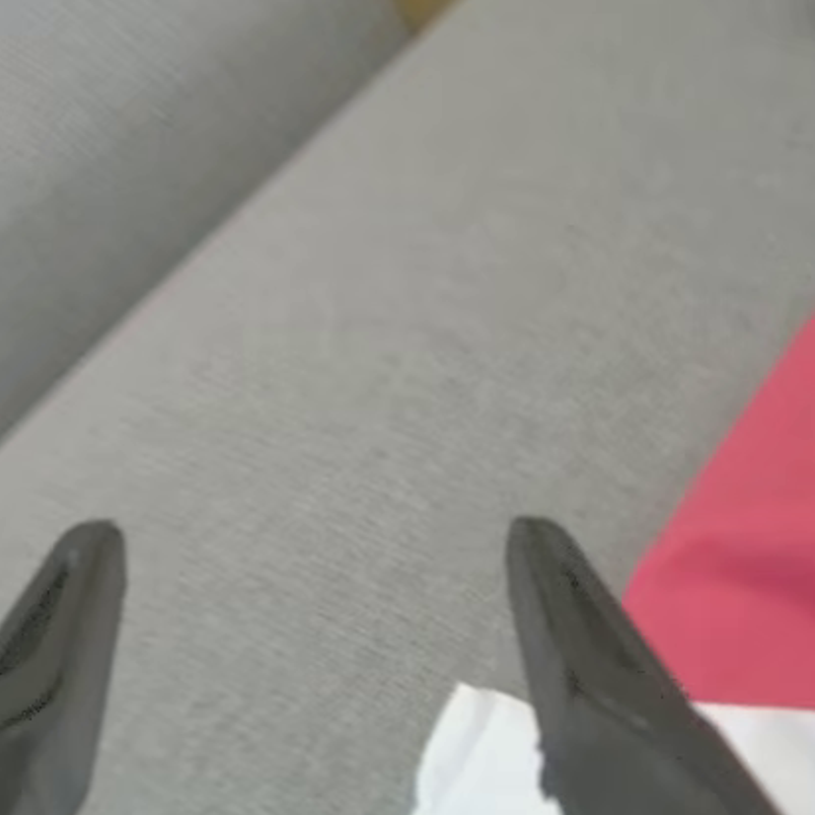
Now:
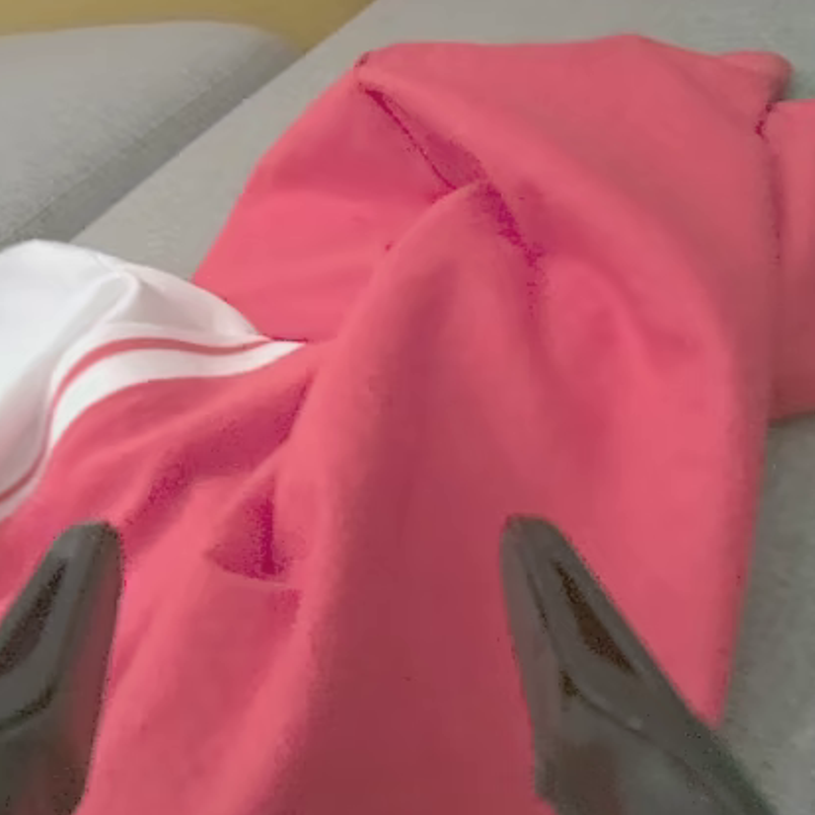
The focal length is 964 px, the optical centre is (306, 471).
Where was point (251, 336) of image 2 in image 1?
out of view
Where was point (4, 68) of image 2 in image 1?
out of view
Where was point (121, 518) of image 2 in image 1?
out of view
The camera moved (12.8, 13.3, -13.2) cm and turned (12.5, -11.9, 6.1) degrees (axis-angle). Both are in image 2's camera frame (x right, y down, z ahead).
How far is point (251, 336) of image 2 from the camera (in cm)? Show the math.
In image 1: out of view, so can't triangulate
Estimated depth: about 21.4 cm
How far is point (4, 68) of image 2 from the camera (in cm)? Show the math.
In image 1: out of view, so can't triangulate
Estimated depth: about 74.0 cm
